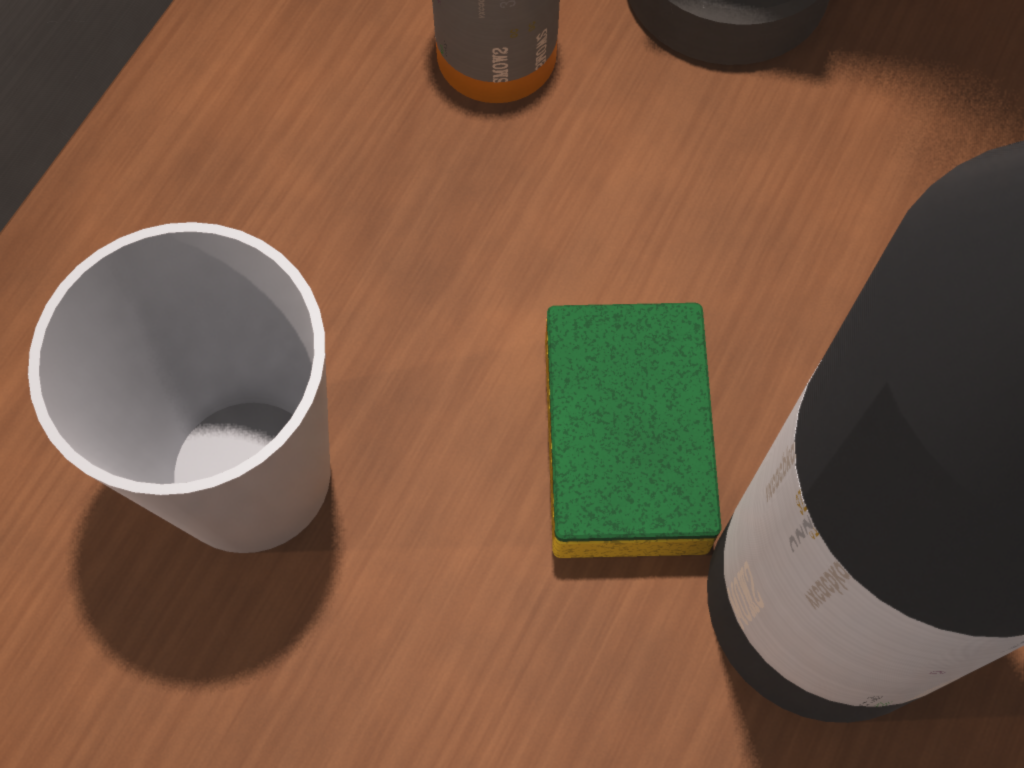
**Compared with the sponge near 630,431, is the spot at pixel 978,643 closer to the camera?
1) Yes
2) No**
1)

**Report the point-to-point distance between the sponge near 630,431 and the spot at pixel 918,242.
1) 0.72 metres
2) 0.40 metres
3) 0.12 metres
4) 0.22 metres**
4)

**Work out how far the cup near 191,382 is from the spot at pixel 166,450. Roughly is fine.**
0.03 metres

**For this image, determine the depth of the cup near 191,382.
1) 0.47 metres
2) 0.22 metres**
1)

